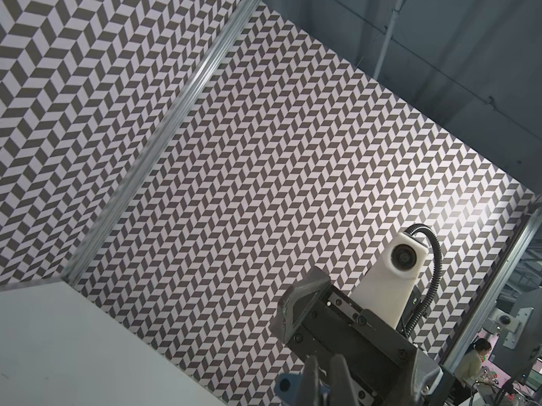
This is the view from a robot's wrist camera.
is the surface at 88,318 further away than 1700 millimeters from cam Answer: No.
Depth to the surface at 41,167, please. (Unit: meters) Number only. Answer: 0.621
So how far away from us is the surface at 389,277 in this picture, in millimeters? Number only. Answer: 215
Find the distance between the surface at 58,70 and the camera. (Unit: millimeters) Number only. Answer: 556
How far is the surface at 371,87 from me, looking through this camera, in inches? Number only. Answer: 29.3
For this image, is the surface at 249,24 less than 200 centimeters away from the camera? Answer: Yes.
